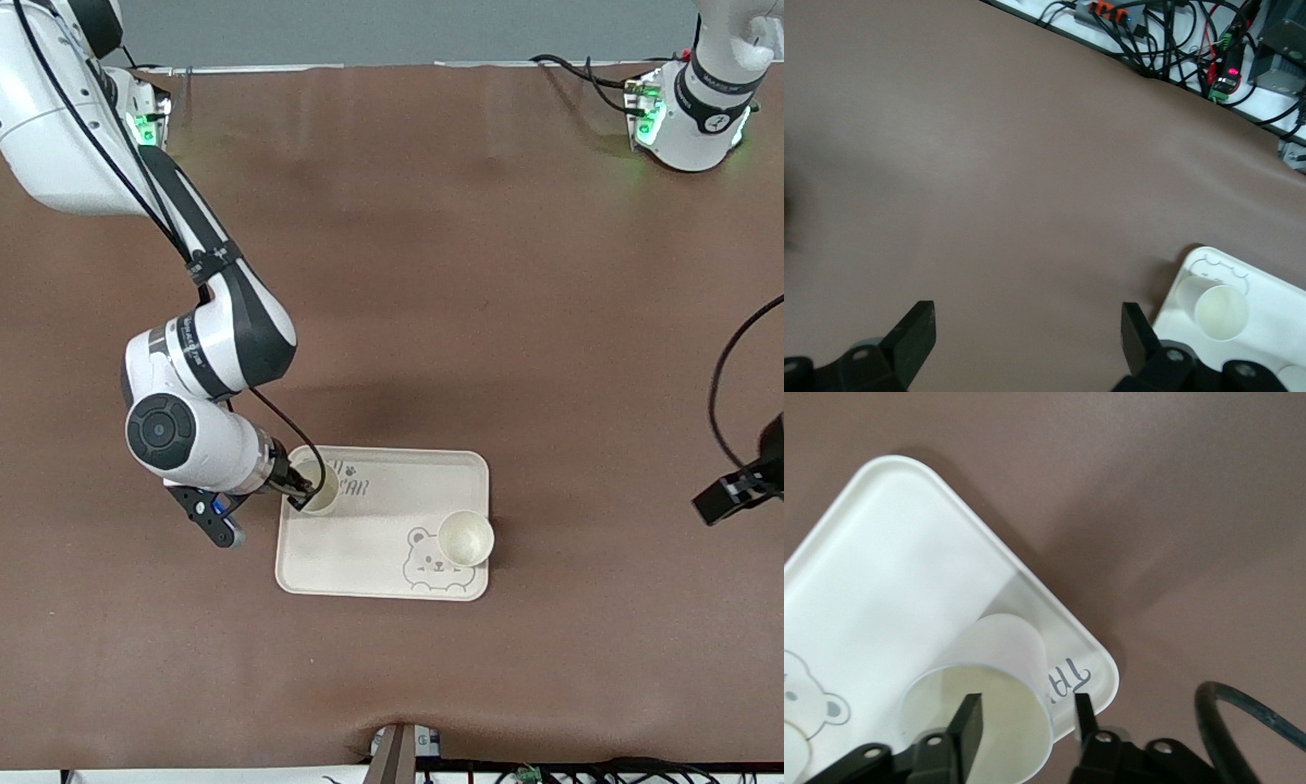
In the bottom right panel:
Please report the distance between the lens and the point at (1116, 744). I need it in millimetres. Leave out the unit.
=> 110
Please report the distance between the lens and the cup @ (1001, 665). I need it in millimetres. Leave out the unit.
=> 147
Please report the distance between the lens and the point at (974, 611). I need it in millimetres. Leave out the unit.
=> 226
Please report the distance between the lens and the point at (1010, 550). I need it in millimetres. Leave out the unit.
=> 215
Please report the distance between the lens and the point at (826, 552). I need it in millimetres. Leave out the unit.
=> 218
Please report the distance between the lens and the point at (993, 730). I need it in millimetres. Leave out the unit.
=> 185
